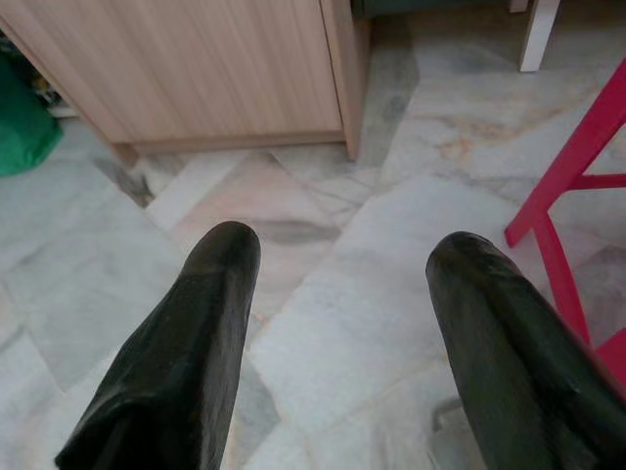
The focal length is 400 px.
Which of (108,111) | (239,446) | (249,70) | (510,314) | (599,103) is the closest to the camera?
(510,314)

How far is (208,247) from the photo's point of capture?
0.088m

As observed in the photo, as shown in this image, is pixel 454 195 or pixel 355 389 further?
pixel 454 195

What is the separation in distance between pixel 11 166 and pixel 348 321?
0.981 meters

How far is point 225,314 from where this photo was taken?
6.8 cm

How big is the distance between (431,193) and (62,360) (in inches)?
29.84

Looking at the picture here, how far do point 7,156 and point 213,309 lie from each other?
1235 millimetres

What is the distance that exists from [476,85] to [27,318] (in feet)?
3.532

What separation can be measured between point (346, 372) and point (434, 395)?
0.131 m

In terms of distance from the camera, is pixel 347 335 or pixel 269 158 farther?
pixel 269 158

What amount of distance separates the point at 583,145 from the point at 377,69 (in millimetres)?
643

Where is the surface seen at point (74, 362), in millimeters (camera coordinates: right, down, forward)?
(-438, 237, 713)

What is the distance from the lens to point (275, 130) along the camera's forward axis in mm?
794

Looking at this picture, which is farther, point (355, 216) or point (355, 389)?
point (355, 216)

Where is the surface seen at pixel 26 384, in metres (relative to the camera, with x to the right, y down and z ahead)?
(-0.522, 0.275, 0.708)

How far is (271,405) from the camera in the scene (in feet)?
1.967

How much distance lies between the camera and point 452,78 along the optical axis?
0.922 metres

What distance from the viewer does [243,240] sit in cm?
9.6

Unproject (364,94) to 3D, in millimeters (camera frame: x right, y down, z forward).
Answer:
(111, -314, 903)

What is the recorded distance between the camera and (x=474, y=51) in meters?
0.958

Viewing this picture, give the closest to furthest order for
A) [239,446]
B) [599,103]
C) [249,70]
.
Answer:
[599,103] → [239,446] → [249,70]

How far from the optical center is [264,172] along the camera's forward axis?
87.3 cm

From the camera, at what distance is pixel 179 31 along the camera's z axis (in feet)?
2.079
